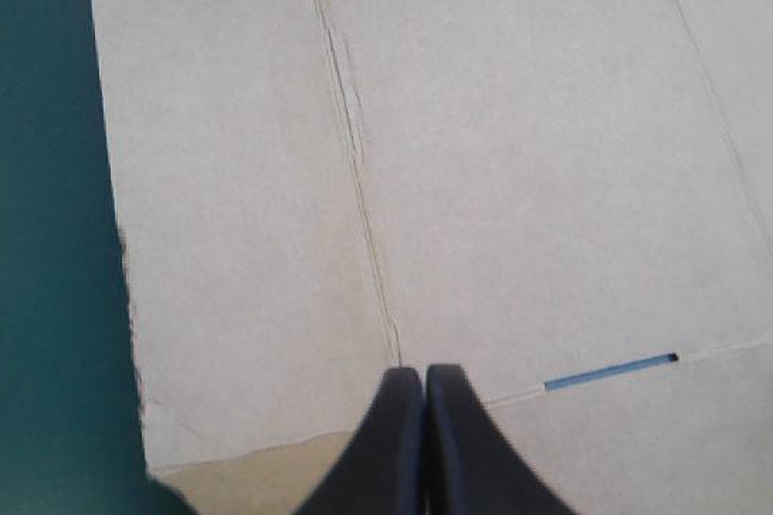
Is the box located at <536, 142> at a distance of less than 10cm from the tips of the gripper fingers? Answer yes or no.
no
